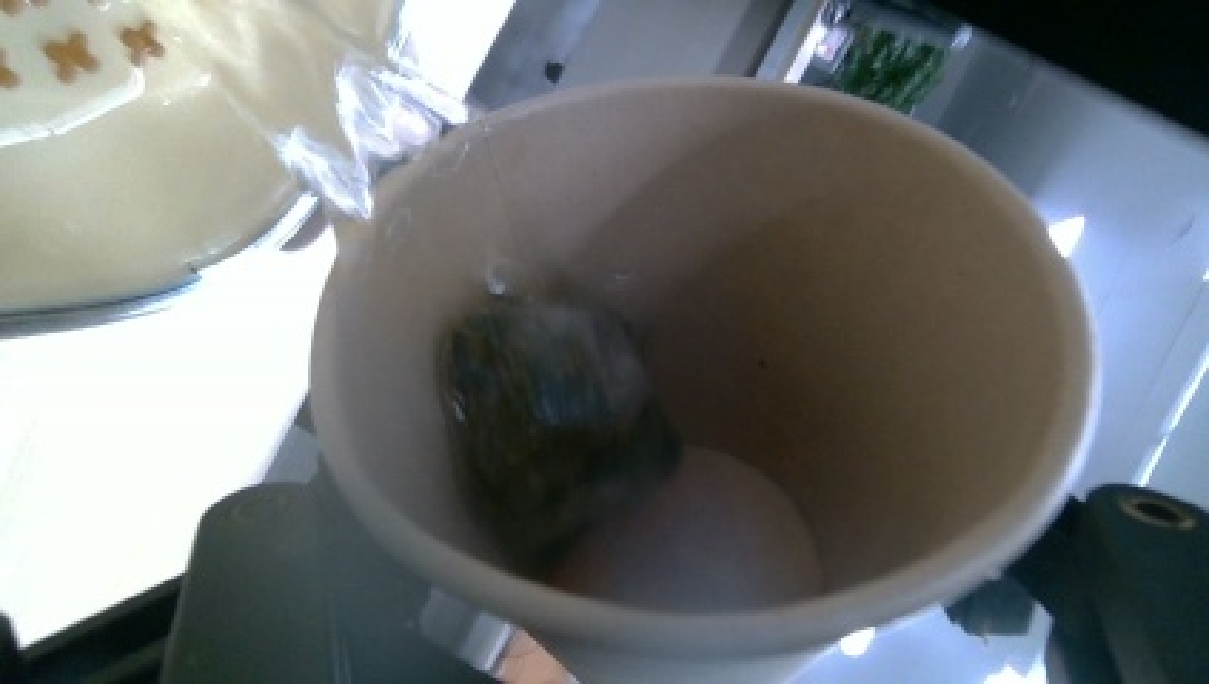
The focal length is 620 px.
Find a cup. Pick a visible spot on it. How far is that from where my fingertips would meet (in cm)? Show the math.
Where the fingertips would meet: at (652, 377), depth: about 11.2 cm
Cup: at (834, 272), depth: about 10.3 cm
Ahead = object depth - fingertip depth = 10.3 - 11.2 = -0.9 cm
Right of the fingertips: about 3.0 cm
Down from the fingertips: about -1.8 cm
Distance = sqrt(ahead^2 + right^2 + down^2) = sqrt((-0.9)^2 + 3.0^2 + (-1.8)^2) = 3.6 cm
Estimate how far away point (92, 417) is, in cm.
25.3
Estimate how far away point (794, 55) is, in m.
1.503
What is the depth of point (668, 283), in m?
0.132
